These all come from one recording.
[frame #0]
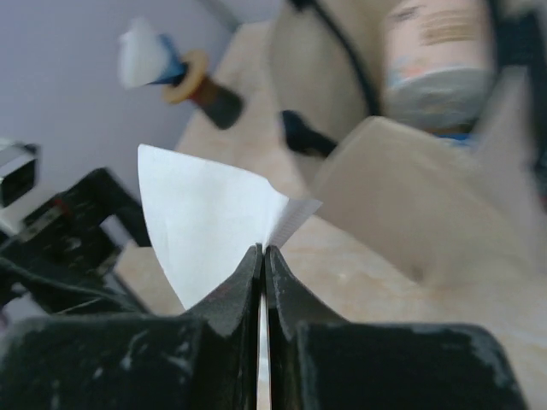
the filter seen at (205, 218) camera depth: 152 mm
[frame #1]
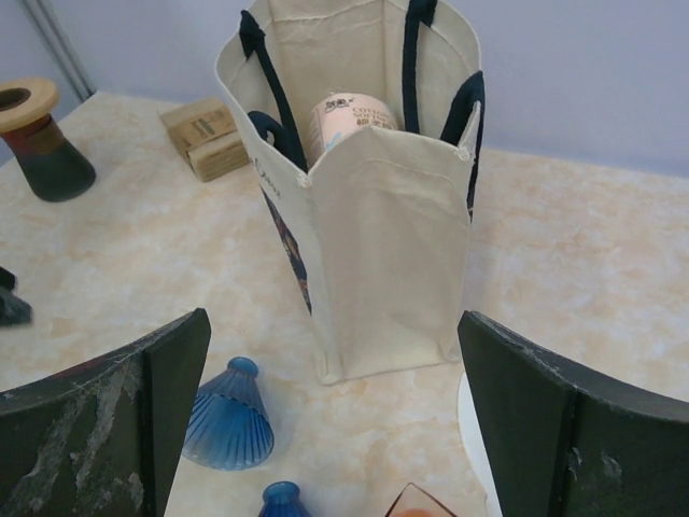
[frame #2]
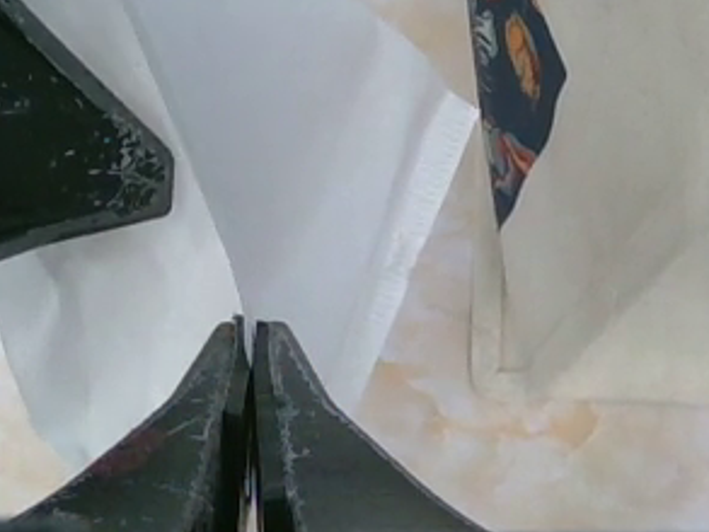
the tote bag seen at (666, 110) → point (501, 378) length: 185 mm
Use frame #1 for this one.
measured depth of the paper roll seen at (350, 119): 450 mm
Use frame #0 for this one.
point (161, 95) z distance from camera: 830 mm
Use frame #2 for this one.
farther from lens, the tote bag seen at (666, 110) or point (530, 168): point (530, 168)
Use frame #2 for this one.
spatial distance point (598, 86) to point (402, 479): 168 mm
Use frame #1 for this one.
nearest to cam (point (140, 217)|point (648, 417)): point (648, 417)
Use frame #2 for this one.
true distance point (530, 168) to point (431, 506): 229 mm
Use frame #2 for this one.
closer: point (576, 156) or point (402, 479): point (402, 479)
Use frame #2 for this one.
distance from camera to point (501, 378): 372 mm
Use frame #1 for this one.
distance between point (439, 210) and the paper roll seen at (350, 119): 208 mm
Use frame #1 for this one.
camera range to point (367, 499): 359 mm
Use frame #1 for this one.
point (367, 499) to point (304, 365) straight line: 139 mm
